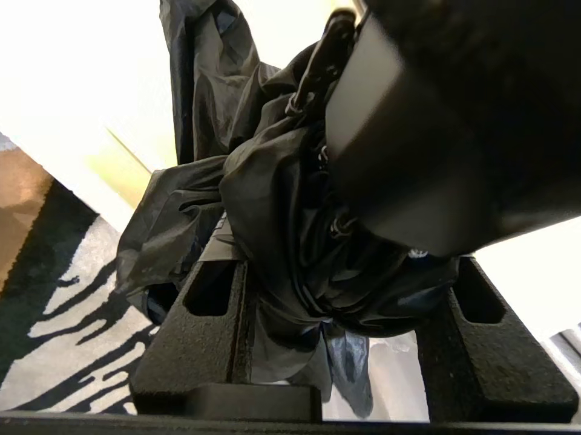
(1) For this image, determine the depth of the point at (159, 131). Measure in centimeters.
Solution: 31.2cm
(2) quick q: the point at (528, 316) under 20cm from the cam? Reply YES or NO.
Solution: NO
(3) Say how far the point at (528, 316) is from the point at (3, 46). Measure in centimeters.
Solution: 45.4cm
